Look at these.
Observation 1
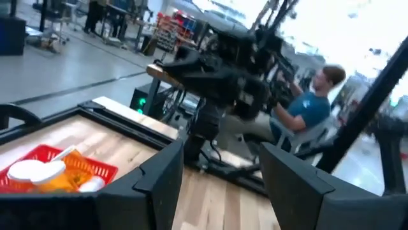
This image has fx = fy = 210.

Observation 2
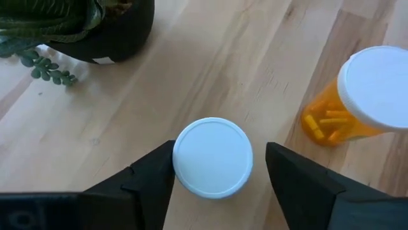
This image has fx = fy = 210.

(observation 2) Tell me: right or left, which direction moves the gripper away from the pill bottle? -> left
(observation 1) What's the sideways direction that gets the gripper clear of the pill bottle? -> right
